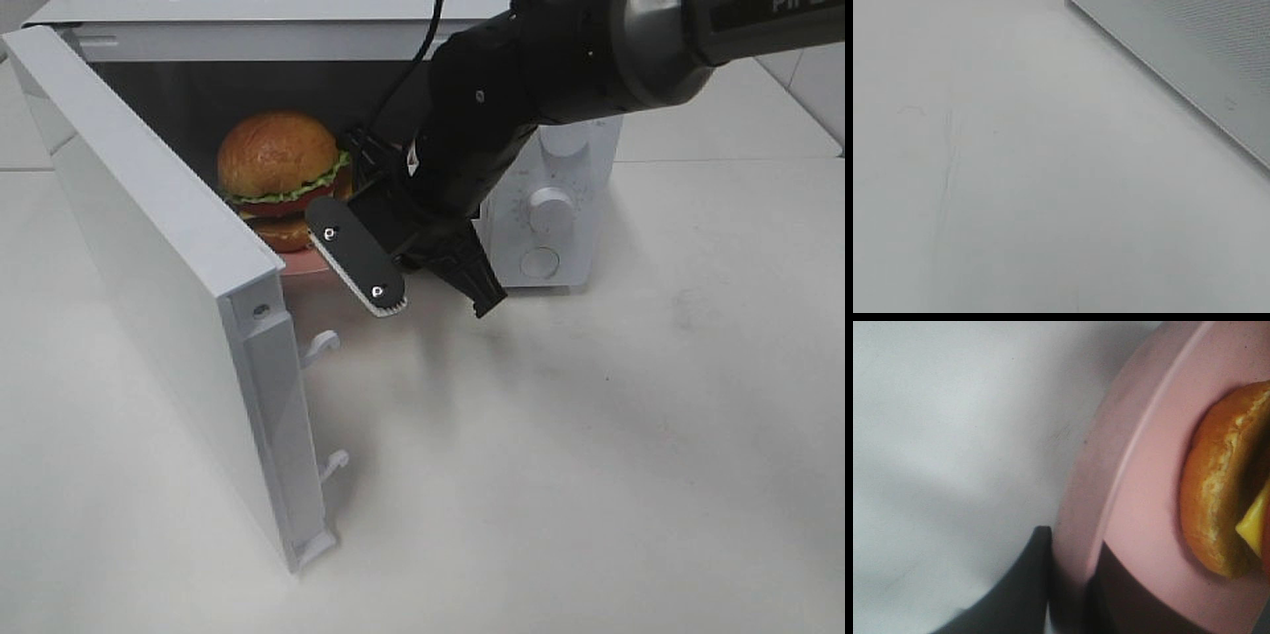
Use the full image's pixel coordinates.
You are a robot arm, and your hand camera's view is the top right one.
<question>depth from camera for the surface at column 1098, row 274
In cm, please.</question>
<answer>39.7 cm</answer>
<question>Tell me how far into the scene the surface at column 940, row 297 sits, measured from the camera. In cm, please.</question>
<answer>38.6 cm</answer>
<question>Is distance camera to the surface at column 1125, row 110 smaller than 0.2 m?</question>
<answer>No</answer>
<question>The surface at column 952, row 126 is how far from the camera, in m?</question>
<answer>0.460 m</answer>
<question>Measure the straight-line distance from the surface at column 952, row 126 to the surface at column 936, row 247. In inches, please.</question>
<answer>3.7 in</answer>
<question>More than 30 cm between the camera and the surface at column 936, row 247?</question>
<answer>Yes</answer>
